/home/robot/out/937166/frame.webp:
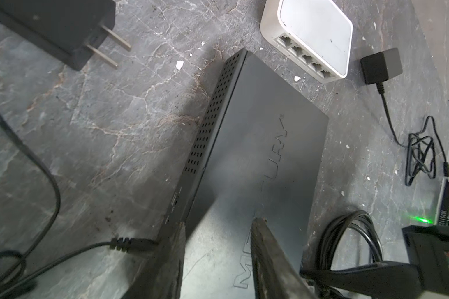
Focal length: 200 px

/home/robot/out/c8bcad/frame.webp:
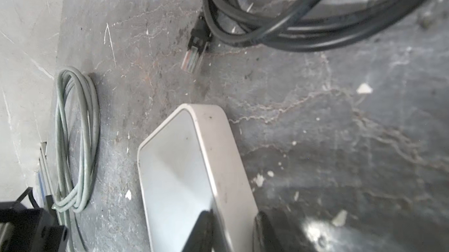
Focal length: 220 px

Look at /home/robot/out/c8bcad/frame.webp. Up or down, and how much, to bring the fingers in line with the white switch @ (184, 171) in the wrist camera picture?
up by 0.010 m
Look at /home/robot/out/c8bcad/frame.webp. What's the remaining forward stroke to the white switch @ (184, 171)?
0.018 m
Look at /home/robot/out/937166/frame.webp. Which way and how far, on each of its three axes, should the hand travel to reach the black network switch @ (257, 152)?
right by 0.028 m, up by 0.010 m and forward by 0.048 m
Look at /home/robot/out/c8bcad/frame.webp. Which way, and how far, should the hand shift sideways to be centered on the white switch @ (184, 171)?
left by 0.023 m
